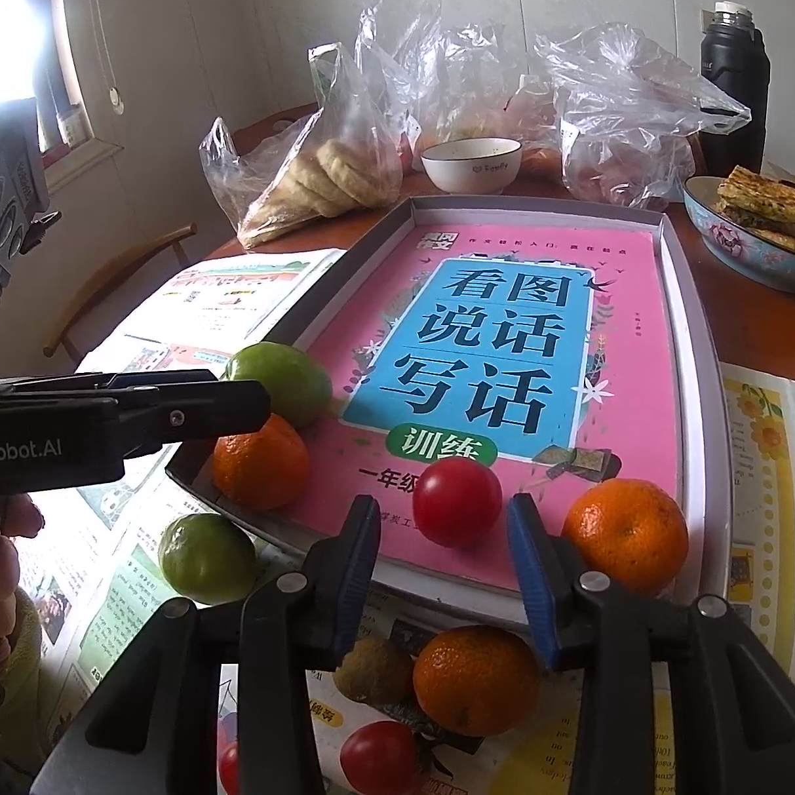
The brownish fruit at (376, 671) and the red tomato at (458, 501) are 6.4 cm apart.
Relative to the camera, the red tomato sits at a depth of 13.1 cm.
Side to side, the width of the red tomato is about 3.1 cm.
